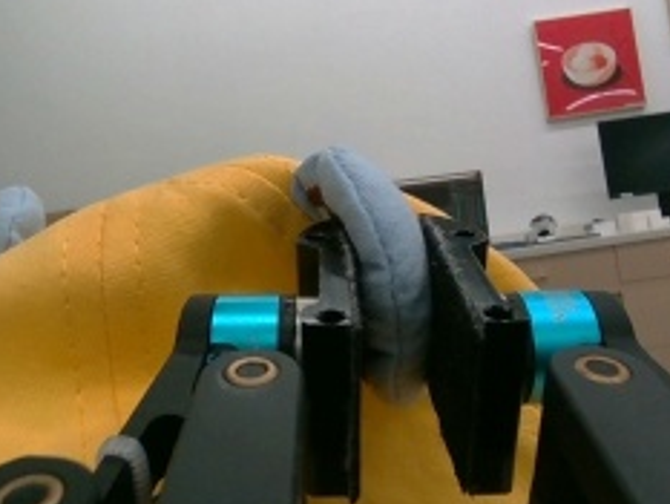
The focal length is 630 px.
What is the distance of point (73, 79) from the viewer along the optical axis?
3.017 meters

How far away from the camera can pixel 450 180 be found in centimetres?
182.0

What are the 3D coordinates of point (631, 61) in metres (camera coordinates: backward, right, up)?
(-3.034, 1.438, 0.924)

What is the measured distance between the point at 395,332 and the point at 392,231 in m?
0.017

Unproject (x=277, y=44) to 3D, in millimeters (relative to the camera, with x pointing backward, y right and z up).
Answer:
(-3023, -283, 1012)

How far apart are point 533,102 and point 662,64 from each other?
656mm

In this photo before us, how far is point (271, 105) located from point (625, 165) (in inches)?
64.97

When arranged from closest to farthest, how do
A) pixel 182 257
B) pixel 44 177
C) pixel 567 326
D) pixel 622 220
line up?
pixel 567 326 → pixel 182 257 → pixel 622 220 → pixel 44 177

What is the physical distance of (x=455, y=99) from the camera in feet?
9.905

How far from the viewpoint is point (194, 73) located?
3.019m

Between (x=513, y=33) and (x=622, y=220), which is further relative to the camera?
(x=513, y=33)

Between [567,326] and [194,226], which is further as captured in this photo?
[194,226]

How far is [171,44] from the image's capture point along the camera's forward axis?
9.911ft

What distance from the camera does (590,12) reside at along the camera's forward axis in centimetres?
303.0

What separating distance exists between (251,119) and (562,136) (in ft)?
4.910

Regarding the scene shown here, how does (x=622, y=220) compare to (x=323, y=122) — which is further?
(x=323, y=122)

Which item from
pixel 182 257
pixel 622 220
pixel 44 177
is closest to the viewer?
pixel 182 257

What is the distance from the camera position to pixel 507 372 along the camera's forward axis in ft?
0.271

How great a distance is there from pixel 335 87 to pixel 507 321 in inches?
120.05

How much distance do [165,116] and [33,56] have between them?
73.0cm

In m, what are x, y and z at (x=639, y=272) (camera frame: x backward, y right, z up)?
(-2.459, 1.188, -0.078)

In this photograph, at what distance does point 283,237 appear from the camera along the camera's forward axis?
15.8cm

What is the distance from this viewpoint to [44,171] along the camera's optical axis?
118.35 inches
